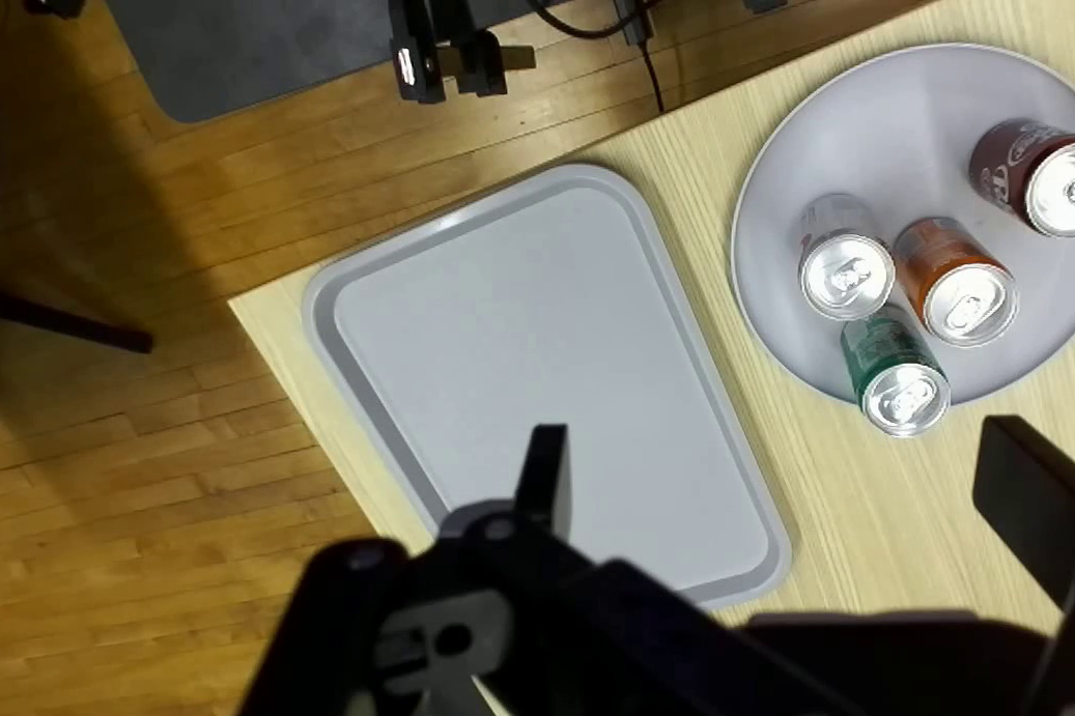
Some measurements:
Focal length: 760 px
The position of the green can at (899, 381), relative to the round grey plate at (876, 138) in the camera's left/right, up/down and forward/back directions, is 0.1 in right, 6.5 in down and 1.4 in back.
Left/right direction to push the gray tray at (503, 322) to the round grey plate at (876, 138): right.
For the green can at (899, 381) versus the silver can at (848, 273) in the camera frame, the vertical direction is down.
Given the location of the silver can at (848, 273), the move that brings the gray tray at (503, 322) there in camera terms is 9.2 in right, 0.9 in up and 6.0 in back.
